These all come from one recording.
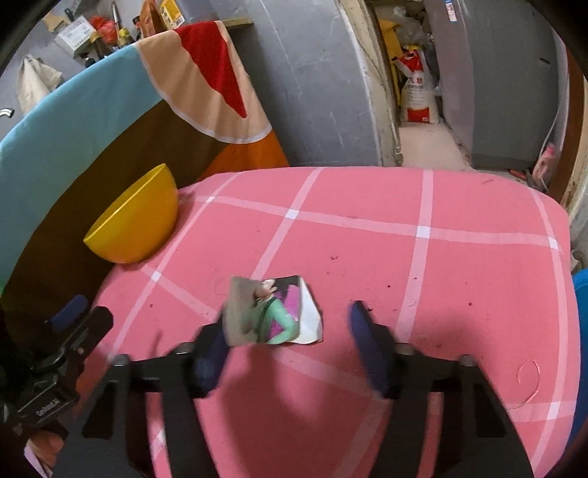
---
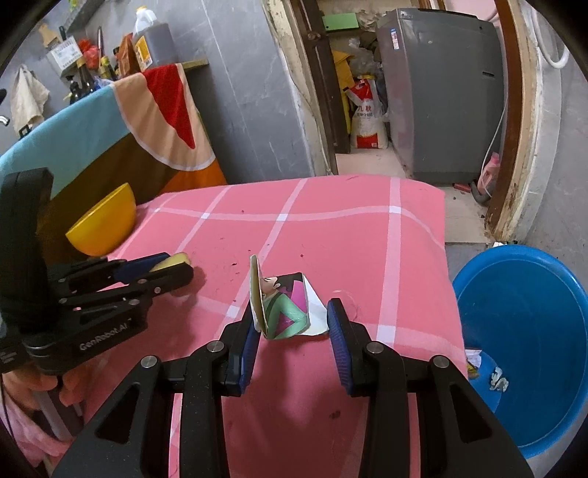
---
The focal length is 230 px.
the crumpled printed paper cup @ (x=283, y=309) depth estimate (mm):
114
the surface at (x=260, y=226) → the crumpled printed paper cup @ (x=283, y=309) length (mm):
108
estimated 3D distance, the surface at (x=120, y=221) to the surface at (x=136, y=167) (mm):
158
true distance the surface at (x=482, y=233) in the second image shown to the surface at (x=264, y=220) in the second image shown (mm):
866
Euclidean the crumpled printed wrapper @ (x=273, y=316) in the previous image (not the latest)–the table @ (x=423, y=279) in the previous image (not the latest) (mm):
85
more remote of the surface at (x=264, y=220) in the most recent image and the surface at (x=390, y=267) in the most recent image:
surface at (x=264, y=220) in the most recent image
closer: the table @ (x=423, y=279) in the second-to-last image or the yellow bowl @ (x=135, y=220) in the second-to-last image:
table
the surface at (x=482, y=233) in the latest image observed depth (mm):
637
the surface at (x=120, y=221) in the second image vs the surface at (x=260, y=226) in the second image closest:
surface at (x=260, y=226) in the second image
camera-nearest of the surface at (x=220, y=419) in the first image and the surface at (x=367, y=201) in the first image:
surface at (x=220, y=419) in the first image
